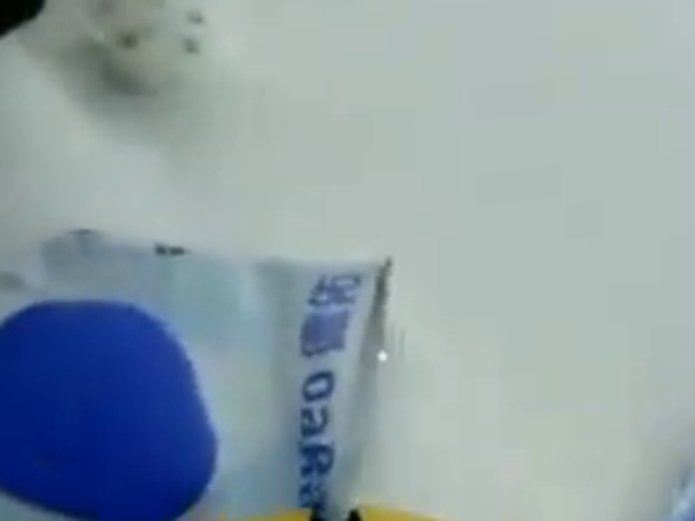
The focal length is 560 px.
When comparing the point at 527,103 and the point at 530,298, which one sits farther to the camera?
the point at 527,103

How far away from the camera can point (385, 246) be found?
18.8 cm

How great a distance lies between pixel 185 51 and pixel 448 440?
207mm

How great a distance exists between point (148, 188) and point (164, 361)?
0.089 meters

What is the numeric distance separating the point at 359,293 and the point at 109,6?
0.171 meters

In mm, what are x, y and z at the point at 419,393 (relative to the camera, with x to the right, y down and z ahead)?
(21, 38, 156)

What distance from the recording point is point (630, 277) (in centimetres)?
16.7

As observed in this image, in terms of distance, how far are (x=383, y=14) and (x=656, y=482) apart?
0.249m

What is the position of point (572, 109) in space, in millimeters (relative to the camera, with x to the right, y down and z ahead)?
(95, -63, 215)

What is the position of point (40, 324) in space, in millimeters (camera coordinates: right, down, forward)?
(-108, 23, 175)

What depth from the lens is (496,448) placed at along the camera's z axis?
0.143 m

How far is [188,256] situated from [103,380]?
0.169 feet

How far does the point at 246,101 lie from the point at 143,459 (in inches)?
6.47

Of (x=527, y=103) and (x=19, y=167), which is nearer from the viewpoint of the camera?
(x=527, y=103)

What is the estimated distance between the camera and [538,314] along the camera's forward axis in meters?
0.165

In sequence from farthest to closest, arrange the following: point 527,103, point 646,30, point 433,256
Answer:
point 646,30
point 527,103
point 433,256

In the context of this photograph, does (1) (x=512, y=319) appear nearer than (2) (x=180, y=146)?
Yes

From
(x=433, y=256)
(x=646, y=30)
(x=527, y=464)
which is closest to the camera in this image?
(x=527, y=464)

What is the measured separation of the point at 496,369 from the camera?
15.7 centimetres

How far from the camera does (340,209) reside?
0.199 metres

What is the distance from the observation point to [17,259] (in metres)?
0.204

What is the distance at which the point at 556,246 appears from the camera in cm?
17.8

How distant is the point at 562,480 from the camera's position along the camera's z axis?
0.135m
